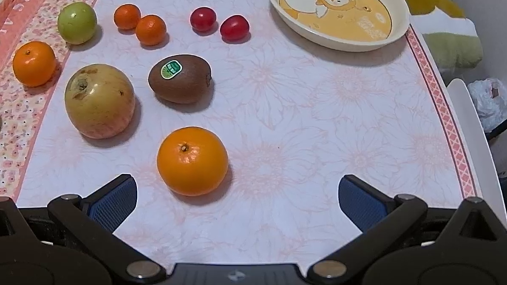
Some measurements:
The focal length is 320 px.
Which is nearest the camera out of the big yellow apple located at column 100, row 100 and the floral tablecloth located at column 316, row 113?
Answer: the big yellow apple
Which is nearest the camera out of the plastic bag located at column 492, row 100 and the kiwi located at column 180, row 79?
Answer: the kiwi
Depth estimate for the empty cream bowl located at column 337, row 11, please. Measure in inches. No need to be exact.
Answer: 16in
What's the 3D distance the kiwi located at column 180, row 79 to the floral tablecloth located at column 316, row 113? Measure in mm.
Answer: 140mm
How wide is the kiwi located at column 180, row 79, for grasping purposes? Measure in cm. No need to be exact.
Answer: 6cm
